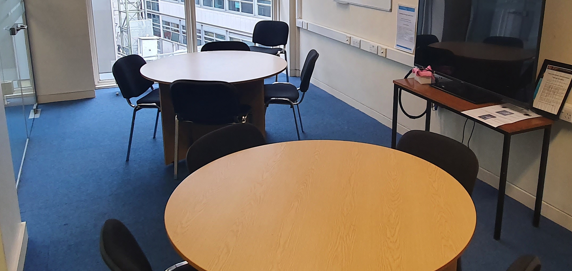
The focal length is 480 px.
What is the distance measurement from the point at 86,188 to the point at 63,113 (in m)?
2.06

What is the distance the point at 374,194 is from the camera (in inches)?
81.8

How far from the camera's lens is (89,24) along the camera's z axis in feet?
20.5

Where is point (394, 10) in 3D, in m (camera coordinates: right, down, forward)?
(1.07, -1.22, 4.52)

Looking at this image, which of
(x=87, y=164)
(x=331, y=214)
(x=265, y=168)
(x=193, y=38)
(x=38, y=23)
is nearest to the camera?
(x=331, y=214)

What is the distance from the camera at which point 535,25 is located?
2.75 metres

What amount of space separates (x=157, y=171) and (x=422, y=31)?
8.13 feet

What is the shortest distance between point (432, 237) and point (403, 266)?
21cm

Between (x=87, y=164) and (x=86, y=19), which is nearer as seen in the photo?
(x=87, y=164)

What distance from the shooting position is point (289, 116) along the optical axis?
18.0 feet

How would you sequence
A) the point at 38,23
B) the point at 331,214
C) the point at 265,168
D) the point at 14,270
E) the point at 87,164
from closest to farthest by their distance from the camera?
the point at 331,214
the point at 265,168
the point at 14,270
the point at 87,164
the point at 38,23

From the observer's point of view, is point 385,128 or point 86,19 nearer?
point 385,128

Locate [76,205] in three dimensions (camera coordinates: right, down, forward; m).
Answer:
(-1.45, 0.46, 3.70)

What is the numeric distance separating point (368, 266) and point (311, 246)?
22 cm

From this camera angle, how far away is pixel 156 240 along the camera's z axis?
321 centimetres

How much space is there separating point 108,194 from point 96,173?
422 mm

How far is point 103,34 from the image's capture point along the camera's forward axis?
254 inches

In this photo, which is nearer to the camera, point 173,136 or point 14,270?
point 14,270

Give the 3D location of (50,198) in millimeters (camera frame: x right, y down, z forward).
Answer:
(-1660, 426, 3799)

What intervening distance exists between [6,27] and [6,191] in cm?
190

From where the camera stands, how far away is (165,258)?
119 inches

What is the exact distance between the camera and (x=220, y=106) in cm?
363

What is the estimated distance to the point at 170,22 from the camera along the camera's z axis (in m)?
6.72
